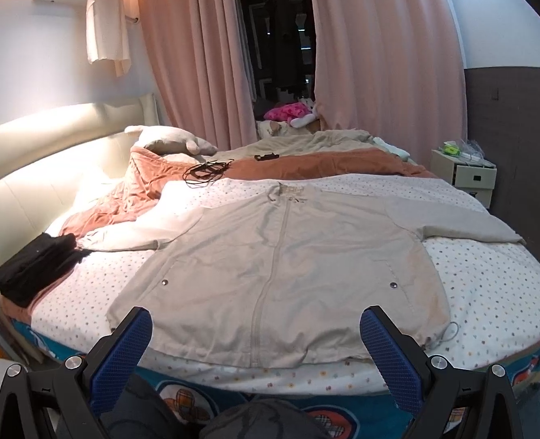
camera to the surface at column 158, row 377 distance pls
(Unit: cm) 44.7 centimeters
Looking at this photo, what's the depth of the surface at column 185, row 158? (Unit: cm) 139.1 centimeters
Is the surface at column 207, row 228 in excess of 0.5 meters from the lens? yes
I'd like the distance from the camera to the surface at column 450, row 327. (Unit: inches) 12.3 inches
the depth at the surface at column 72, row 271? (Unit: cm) 60.6 centimeters
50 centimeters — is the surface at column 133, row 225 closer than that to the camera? no
